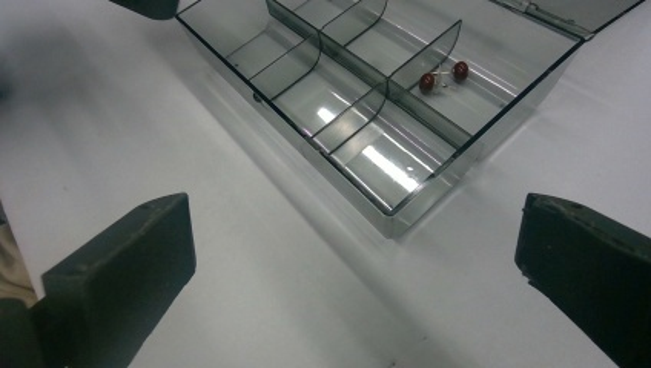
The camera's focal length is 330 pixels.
Comparing pixel (439,348) and pixel (247,34), the smaller distance from the camera belongs to pixel (439,348).
Depth-wise, pixel (624,29) exceeds pixel (211,302) by 0.031 m.
Pixel (555,247) lies at roughly 0.073 m from the camera.
Seen from the camera, pixel (241,233) lies at a depth of 0.181 m.
A string stretched from pixel (439,348) to pixel (247,34) would measure 0.240 m.
The range from the camera to pixel (221,250) is 0.179 m.
